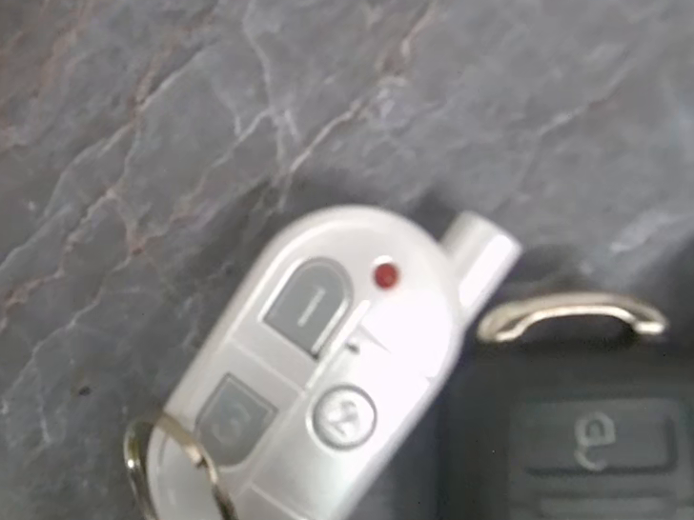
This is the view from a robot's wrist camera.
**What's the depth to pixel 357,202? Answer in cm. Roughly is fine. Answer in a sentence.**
From the viewpoint of this photo, pixel 357,202 is 10 centimetres away.

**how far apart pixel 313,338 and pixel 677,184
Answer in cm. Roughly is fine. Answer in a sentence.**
Pixel 313,338 and pixel 677,184 are 5 centimetres apart.

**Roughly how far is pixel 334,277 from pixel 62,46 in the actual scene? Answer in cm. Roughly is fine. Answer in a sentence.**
In the real scene, pixel 334,277 and pixel 62,46 are separated by 5 centimetres, point to point.

